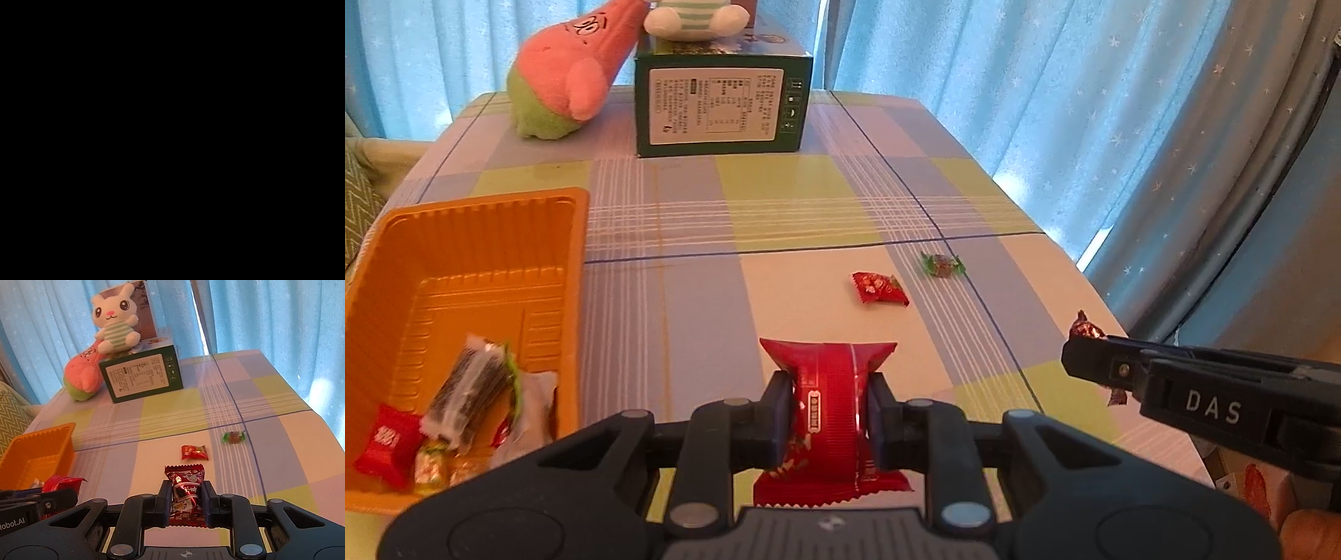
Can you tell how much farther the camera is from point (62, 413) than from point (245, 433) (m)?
0.249

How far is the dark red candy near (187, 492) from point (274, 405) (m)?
0.406

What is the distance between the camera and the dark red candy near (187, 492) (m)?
0.131

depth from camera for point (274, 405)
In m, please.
0.462

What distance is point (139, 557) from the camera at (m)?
0.053

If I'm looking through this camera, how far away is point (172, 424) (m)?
0.486

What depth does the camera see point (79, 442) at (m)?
0.516

